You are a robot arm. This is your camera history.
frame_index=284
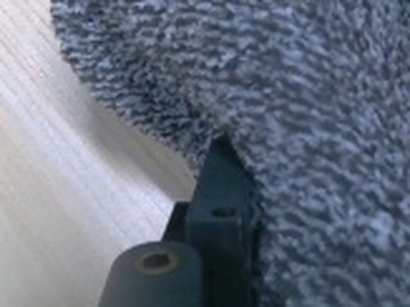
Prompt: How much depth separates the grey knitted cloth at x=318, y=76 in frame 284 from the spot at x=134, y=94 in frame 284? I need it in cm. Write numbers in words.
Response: two centimetres

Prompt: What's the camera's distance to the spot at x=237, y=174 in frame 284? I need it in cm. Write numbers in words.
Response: eight centimetres

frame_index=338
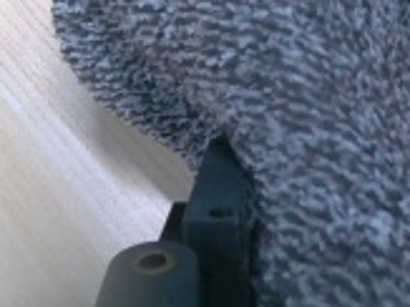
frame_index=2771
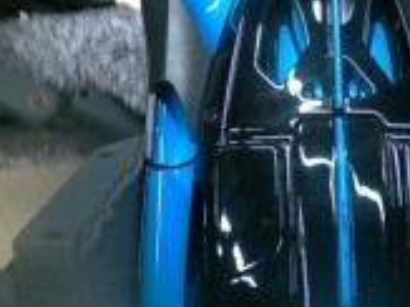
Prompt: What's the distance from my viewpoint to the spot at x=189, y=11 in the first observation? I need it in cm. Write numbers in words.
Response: nine centimetres

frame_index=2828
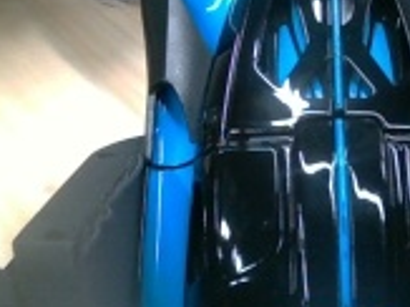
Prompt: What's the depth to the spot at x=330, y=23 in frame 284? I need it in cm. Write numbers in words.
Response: nine centimetres

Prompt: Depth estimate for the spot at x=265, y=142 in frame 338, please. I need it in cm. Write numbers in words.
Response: eight centimetres

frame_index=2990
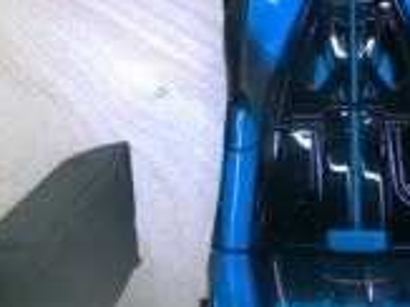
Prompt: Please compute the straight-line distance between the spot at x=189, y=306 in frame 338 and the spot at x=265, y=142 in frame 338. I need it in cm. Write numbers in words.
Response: three centimetres

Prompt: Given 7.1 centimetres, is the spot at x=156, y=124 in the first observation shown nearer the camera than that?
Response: no

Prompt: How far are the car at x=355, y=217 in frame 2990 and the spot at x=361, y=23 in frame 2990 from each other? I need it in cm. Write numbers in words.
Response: five centimetres

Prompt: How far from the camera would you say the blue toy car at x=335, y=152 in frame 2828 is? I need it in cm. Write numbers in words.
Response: eight centimetres

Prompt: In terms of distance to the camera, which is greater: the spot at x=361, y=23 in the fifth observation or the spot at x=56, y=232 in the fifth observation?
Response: the spot at x=361, y=23 in the fifth observation

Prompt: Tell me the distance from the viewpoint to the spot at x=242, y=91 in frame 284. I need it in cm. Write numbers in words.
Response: nine centimetres

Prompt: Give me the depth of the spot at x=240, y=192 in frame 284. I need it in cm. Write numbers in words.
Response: eight centimetres

